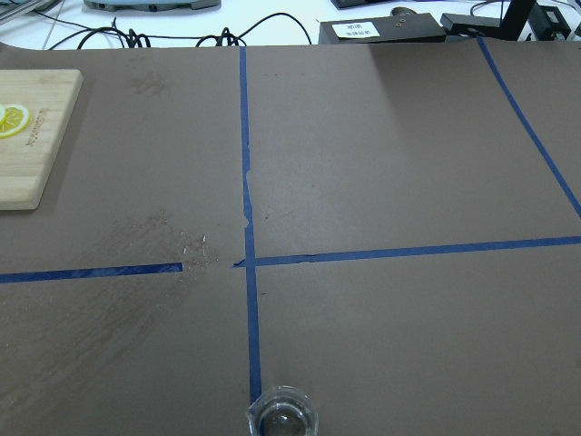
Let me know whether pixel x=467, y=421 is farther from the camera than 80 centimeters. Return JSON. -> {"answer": false}
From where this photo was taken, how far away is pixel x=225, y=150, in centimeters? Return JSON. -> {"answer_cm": 54.0}
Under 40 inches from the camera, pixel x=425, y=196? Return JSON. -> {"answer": true}
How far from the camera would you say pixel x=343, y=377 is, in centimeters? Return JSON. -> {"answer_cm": 38.1}
